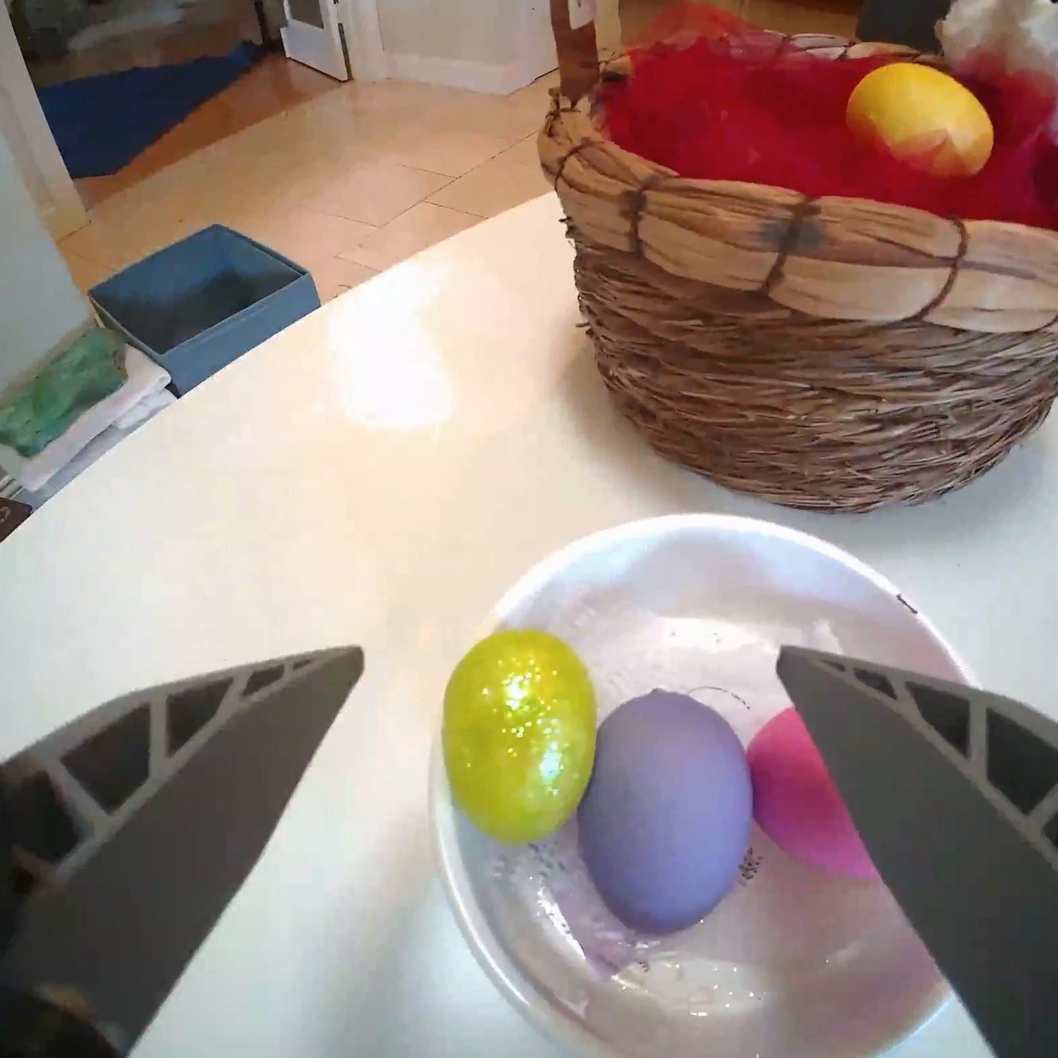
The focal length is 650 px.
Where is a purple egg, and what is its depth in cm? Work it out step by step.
Location: (667, 807)
Endpoints: (637, 930), (694, 699)
Size in the image = sqrt((694 - 637)**2 + (930 - 699)**2) = 238 px
True size ~ 5.2 cm
Distance = focal length * true size / size in the image = 650 * 5.2 / 238 = 14.2 cm
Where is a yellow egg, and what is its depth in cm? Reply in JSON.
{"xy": [911, 110], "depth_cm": 20.6}
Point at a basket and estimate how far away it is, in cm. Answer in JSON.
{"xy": [834, 350], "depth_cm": 18.6}
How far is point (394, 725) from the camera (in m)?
0.203
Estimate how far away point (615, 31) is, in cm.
322.6
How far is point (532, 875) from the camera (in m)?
0.154
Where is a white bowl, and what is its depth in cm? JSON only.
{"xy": [804, 977], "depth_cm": 14.4}
